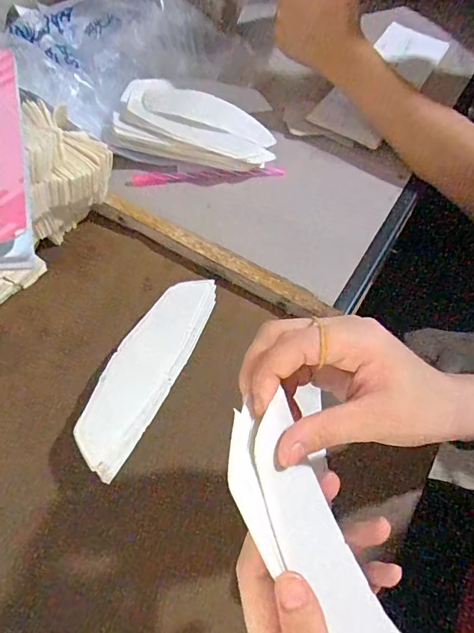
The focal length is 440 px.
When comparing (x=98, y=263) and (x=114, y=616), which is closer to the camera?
(x=114, y=616)

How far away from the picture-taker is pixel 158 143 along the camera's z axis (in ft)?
1.65

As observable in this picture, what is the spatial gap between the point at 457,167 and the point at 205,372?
0.37 meters

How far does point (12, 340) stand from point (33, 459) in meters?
0.12

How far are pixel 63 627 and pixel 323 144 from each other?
549 mm

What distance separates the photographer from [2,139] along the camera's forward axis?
1.173 ft

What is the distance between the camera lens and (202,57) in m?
0.59

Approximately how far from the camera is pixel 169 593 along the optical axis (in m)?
0.33

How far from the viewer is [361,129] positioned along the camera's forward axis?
21.53 inches

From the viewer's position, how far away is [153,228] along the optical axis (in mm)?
477

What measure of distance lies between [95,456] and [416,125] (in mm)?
470

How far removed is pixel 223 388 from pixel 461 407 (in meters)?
0.21

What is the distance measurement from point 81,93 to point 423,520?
62.2cm

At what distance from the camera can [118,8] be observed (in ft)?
1.80

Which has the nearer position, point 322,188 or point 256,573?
point 256,573

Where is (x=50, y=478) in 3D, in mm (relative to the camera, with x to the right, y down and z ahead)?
(-151, 131, 359)

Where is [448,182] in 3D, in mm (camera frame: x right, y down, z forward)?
(245, -155, 513)

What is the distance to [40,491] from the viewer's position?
0.35 metres

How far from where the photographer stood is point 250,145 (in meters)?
0.51

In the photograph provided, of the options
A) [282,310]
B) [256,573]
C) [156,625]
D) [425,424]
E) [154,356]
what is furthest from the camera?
[282,310]

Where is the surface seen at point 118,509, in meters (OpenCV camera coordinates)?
(-0.094, 0.152, 0.350)

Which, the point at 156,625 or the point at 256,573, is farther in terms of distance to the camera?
the point at 156,625

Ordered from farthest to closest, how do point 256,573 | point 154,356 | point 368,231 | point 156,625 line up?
point 368,231 → point 154,356 → point 156,625 → point 256,573
